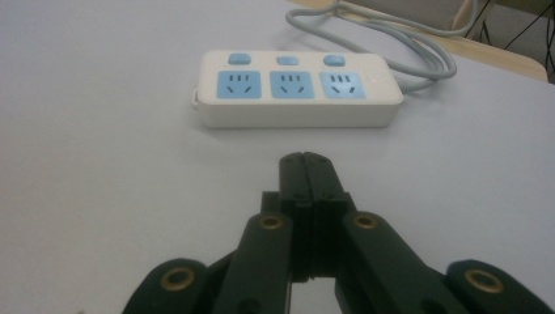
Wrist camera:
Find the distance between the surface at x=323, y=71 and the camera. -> 9.6 inches
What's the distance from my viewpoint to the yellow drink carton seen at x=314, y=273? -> Can't see any yellow drink carton
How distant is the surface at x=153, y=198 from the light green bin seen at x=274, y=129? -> Not found
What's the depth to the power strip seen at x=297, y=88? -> 9.0 inches
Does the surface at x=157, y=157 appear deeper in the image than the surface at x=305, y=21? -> No
